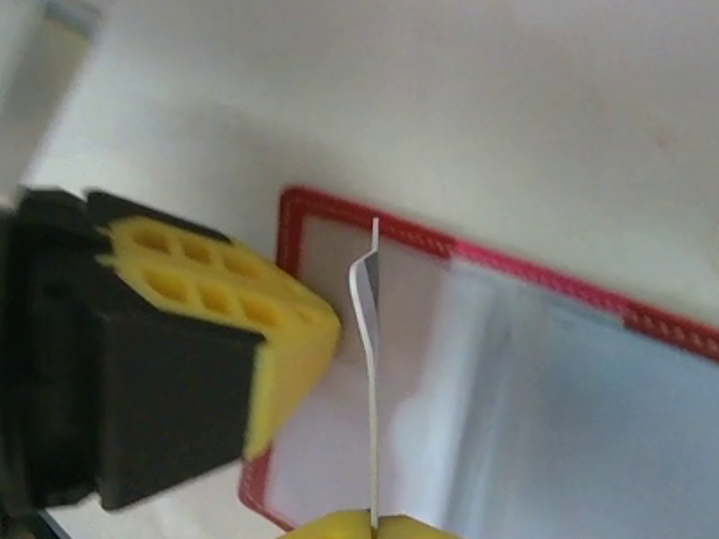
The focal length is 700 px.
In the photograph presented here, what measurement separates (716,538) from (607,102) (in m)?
0.089

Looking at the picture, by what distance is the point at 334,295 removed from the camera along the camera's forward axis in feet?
0.639

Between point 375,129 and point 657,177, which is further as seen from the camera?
point 375,129

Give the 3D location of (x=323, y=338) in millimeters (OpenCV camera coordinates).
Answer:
(-9, 18, 181)

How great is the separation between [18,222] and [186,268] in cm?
3.7

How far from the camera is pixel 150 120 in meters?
0.241

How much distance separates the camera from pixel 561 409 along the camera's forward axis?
15.4 centimetres

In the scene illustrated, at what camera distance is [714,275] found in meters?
0.129

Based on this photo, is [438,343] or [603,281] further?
[438,343]

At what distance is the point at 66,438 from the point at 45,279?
0.037 m

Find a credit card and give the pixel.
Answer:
[373, 406]

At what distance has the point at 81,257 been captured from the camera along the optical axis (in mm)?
153

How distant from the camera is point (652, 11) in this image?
129 mm

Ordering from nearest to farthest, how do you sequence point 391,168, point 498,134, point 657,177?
point 657,177
point 498,134
point 391,168

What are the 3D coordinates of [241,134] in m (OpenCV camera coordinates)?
(-0.035, -0.040, 0.211)

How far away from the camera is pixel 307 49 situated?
0.615 feet

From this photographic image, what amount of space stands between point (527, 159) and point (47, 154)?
221mm

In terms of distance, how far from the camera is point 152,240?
17.8 centimetres
